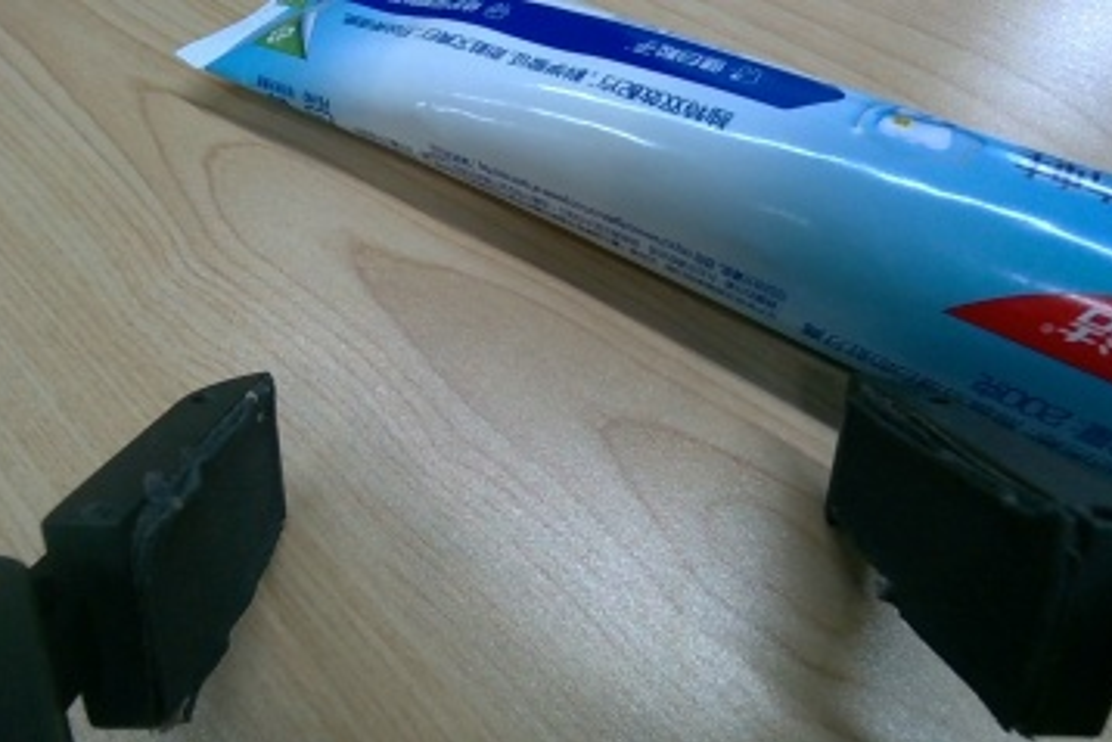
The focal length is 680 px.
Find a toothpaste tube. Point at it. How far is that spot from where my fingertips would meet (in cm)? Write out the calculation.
Where the fingertips would meet: pixel (549, 411), depth ~ 11.2 cm
Toothpaste tube: pixel (942, 256), depth ~ 8.8 cm
Ahead = object depth - fingertip depth = 8.8 - 11.2 = -2.4 cm
Right of the fingertips ~ 5.0 cm
Down from the fingertips ~ -2.2 cm
Straight-line distance = sqrt(ahead**2 + right**2 + down**2) = sqrt((-2.4)**2 + 5.0**2 + (-2.2)**2) = 6.0 cm
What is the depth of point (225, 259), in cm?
12.7
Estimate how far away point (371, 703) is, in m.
0.090
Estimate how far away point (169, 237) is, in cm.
13.0
